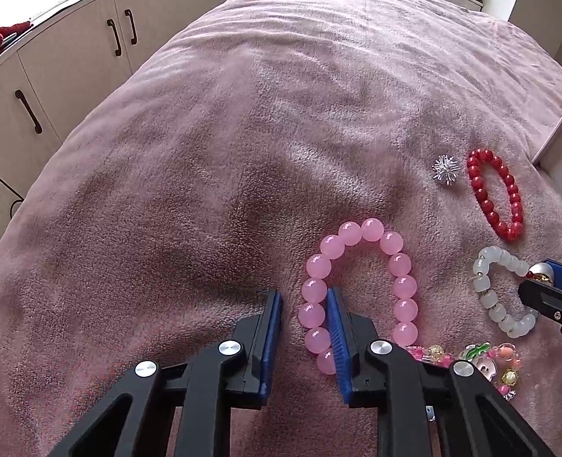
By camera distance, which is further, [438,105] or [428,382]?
[438,105]

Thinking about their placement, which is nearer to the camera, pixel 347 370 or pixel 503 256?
pixel 347 370

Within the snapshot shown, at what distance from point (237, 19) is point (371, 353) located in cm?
35.5

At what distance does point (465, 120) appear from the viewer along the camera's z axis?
18.6 centimetres

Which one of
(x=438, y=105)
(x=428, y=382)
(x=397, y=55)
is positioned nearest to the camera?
(x=428, y=382)

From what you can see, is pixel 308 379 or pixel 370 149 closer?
pixel 308 379

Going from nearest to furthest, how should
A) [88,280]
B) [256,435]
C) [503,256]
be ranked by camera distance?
[256,435]
[88,280]
[503,256]

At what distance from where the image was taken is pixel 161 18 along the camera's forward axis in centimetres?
69.7

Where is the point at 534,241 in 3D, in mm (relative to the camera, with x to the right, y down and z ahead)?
(186, 10, 137)

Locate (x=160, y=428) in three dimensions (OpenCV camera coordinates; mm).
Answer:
(-35, 55, 56)

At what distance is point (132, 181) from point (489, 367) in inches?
8.65

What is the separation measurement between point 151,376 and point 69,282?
0.085 meters

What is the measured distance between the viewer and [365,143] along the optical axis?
16.0cm

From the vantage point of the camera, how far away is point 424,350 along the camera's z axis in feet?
0.350

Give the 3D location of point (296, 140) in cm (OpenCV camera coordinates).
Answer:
(0.9, -5.2, 15.6)

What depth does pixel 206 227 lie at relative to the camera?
0.127 metres

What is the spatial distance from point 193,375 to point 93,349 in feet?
0.230

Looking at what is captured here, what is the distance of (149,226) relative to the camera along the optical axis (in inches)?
4.92

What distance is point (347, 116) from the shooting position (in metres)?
0.172

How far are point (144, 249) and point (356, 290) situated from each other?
102 mm

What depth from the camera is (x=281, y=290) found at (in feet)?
0.389

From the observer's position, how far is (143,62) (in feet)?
2.386

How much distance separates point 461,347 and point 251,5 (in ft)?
1.477
